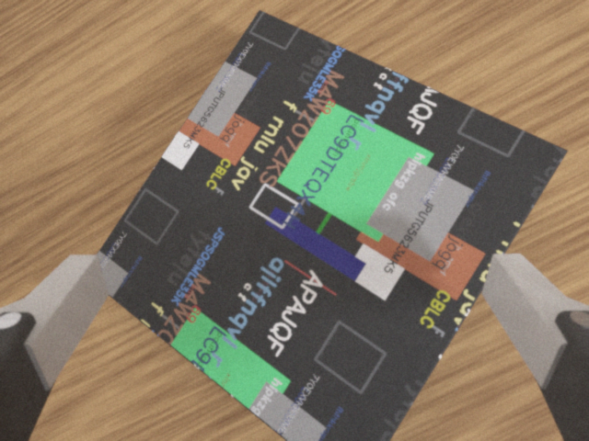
How far across, left or right, is pixel 91,435 from the jaws?
A. right: 3 inches
B. left: 3 inches
-> B.
How far across, left or right, is pixel 488,30 from the jaws?
A. left: 3 inches
B. right: 3 inches
-> B.
Am I supposed to move up or down in my camera frame to point at pixel 91,435?
A. down
B. up
-> A.
Is the box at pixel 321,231 at a distance of less than 0.7 inches from the tips of the gripper fingers?
A. Yes
B. No
-> B.
How far ahead of the fingertips is pixel 488,30, measured along the gripper's pointing direction?
A. 11 inches
B. 4 inches
C. 7 inches
-> B.
Figure out whether pixel 431,4 lies left or right of the hand.
A. right
B. left
-> A.
depth from camera for pixel 431,4
A. 12 inches
B. 22 inches
C. 40 inches
D. 7 inches
-> D.
